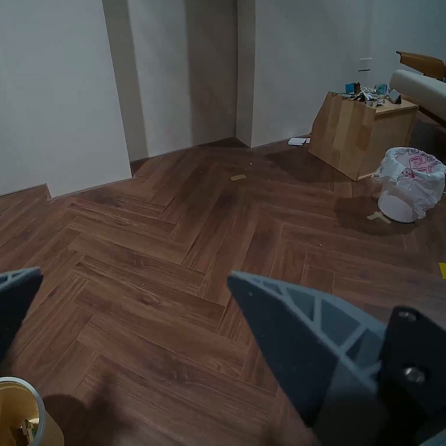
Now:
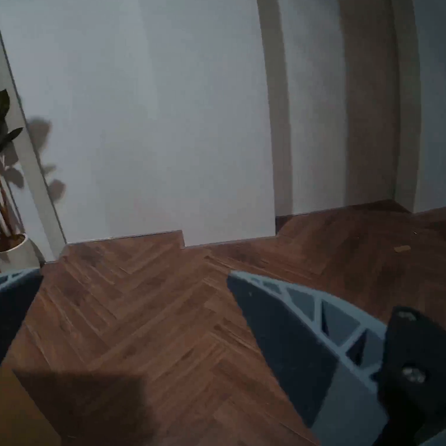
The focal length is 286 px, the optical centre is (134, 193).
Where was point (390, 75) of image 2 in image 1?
[229, 25]
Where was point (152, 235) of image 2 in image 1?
[20, 191]
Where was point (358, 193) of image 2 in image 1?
[203, 133]
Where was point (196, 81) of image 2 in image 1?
[39, 32]
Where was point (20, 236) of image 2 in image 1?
out of view
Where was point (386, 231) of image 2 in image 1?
[225, 164]
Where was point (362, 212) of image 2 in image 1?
[207, 149]
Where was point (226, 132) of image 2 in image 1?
[74, 83]
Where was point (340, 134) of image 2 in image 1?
[183, 81]
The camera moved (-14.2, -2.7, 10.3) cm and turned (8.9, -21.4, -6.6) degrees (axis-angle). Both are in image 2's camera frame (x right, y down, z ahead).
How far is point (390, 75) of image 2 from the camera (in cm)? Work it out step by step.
Same point in image 1: (229, 25)
Lens distortion: too large to triangulate
Estimated depth ≈ 125.6 cm
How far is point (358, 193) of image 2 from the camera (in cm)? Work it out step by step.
Same point in image 1: (203, 133)
Lens distortion: too large to triangulate
Estimated depth ≈ 151.3 cm
